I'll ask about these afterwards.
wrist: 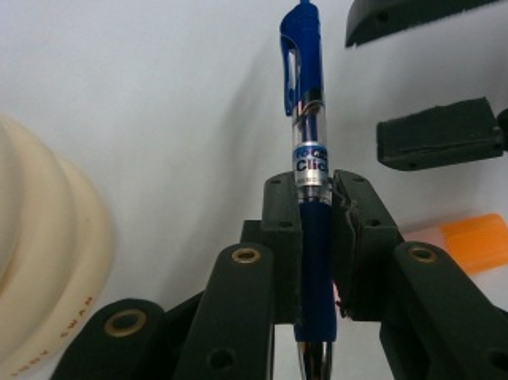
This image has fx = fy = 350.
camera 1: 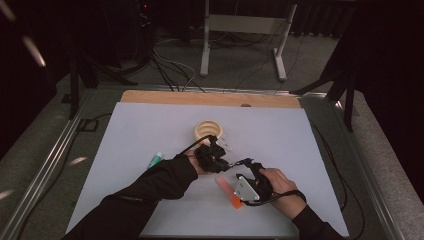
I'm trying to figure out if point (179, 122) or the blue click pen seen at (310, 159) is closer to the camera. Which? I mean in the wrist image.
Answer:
the blue click pen seen at (310, 159)
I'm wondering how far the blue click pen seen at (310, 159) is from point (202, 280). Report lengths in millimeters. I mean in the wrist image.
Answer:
about 98mm
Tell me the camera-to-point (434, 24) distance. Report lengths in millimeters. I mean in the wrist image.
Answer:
about 216mm
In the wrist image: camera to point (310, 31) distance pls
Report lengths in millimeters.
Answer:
about 117mm
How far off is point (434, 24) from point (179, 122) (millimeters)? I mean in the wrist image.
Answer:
about 176mm
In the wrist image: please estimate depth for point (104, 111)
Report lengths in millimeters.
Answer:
about 195mm
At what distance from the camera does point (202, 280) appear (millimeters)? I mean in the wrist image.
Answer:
about 167mm
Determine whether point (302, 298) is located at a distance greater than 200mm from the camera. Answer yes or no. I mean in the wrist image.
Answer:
no
